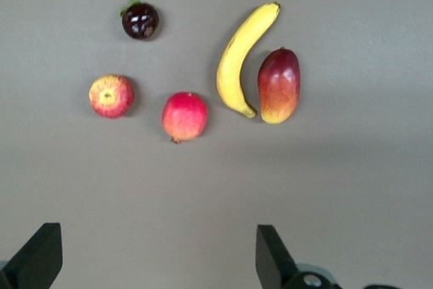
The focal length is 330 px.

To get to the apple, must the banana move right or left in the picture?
Left.
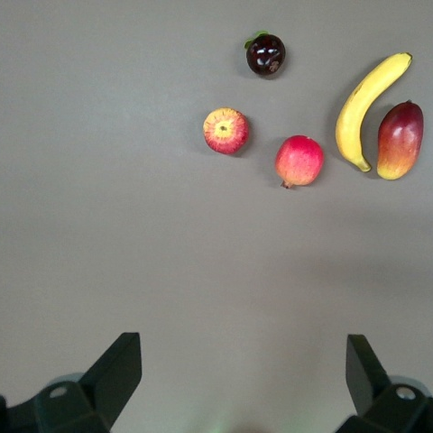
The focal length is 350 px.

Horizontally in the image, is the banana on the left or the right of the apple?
Right.
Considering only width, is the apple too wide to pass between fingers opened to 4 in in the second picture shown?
No.
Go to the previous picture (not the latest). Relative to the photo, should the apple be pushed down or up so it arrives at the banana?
Up.
